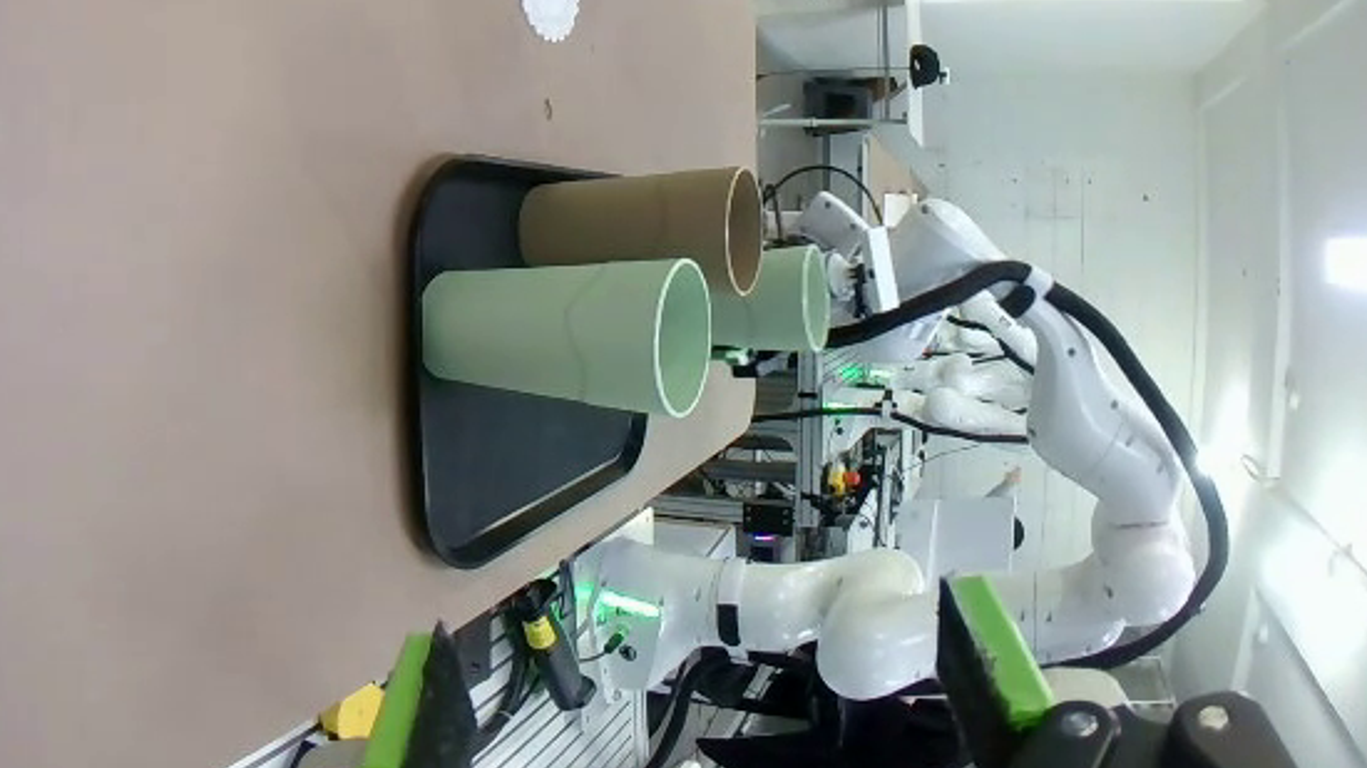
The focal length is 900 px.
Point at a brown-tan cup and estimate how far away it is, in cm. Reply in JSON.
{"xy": [669, 214], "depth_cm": 56.1}
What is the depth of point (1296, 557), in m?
3.176
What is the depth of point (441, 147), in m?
0.516
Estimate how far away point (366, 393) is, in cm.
46.4
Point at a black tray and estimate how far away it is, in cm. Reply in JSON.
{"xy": [505, 461], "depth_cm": 60.6}
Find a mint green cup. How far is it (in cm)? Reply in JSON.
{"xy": [786, 311], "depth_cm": 63.4}
